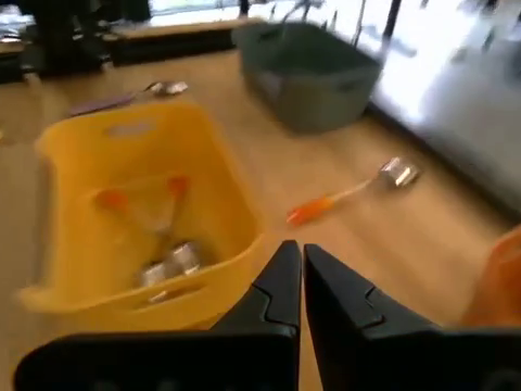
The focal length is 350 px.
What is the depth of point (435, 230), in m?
0.336
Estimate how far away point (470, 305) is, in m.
0.258
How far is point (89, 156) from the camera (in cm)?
33.1
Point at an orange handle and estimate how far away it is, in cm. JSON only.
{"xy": [316, 206], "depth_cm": 34.5}
